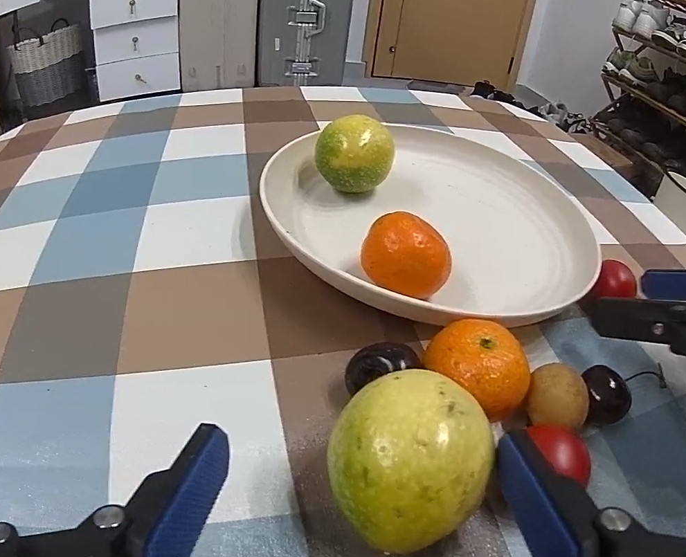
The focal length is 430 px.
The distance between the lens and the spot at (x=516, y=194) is 0.28 m.
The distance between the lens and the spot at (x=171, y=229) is 0.23 m.
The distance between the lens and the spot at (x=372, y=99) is 0.43 m.
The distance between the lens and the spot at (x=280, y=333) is 0.18 m.
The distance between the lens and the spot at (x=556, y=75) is 1.87 m.
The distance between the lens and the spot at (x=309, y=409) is 0.15 m.
